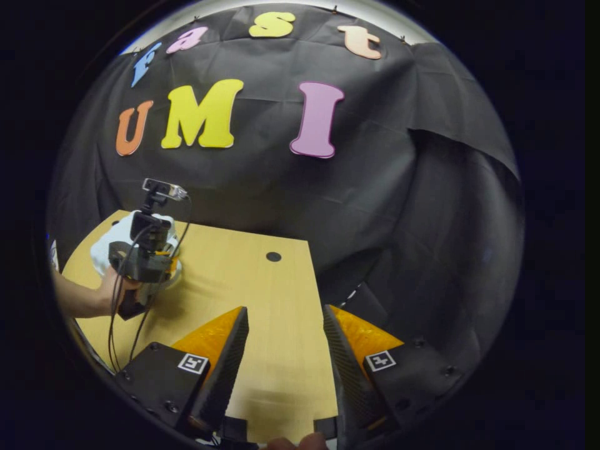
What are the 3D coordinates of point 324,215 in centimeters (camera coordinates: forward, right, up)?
(83.2, 10.1, 4.7)

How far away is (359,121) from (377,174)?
24.9 centimetres

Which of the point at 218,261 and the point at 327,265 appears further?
the point at 327,265

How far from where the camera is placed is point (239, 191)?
2.519 ft

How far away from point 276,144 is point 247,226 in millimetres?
396

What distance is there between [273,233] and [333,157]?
16.72 inches

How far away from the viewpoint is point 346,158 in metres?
0.735

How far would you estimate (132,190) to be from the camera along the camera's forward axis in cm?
67.7

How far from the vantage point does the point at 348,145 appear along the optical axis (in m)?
0.712

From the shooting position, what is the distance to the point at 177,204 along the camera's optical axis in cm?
78.8

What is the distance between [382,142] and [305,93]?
36.0 centimetres

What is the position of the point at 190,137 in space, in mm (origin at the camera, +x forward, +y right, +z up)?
(651, -408, 402)

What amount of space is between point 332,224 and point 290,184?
254mm

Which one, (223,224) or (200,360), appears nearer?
(200,360)

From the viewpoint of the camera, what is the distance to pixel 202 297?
49.6 cm

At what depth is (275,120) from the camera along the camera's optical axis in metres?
0.651

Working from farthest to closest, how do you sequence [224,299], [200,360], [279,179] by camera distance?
1. [279,179]
2. [224,299]
3. [200,360]

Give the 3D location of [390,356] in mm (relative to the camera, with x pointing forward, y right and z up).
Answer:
(68, 43, -65)

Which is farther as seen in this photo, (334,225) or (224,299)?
(334,225)

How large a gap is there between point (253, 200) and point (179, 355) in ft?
2.496

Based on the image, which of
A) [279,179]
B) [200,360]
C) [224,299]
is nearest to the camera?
[200,360]

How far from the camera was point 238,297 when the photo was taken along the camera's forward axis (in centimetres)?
53.8

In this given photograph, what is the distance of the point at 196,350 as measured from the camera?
7.5cm
